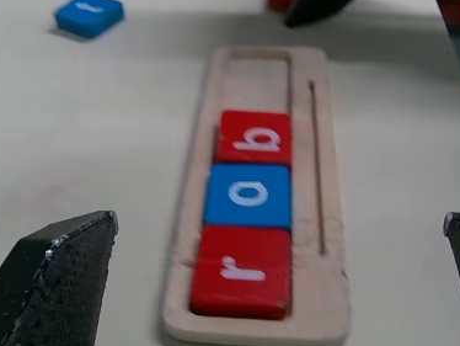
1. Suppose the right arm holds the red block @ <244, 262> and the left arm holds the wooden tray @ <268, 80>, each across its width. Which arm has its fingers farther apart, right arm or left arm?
left arm
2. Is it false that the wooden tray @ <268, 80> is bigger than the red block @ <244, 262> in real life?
no
